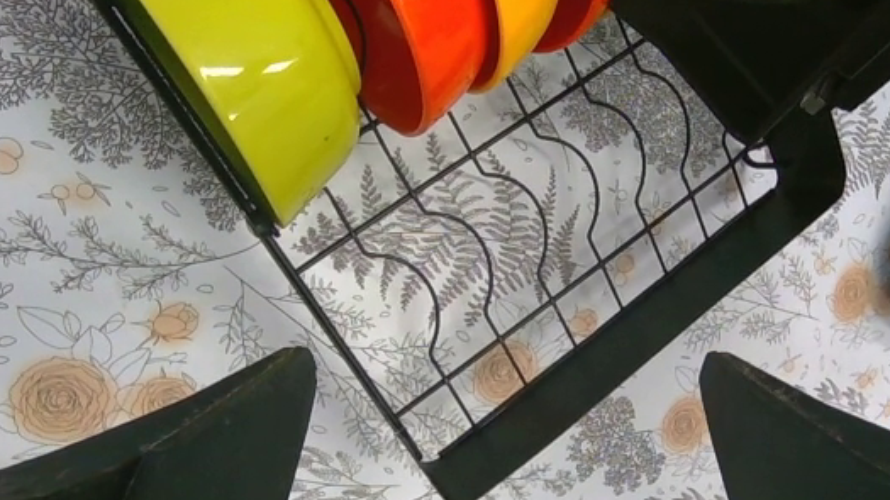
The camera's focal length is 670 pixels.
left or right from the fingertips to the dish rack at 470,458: Left
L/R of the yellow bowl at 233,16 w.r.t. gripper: Left
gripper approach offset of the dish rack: 5.5cm
